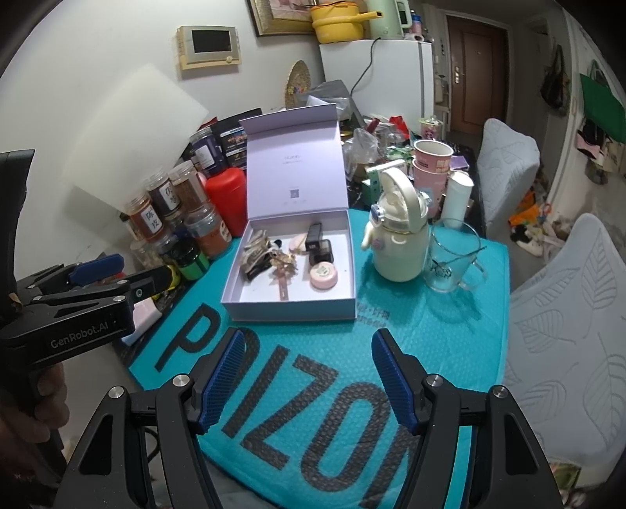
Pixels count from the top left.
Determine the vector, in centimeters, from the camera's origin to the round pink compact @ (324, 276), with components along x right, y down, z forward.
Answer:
(2.9, 1.6, 42.1)
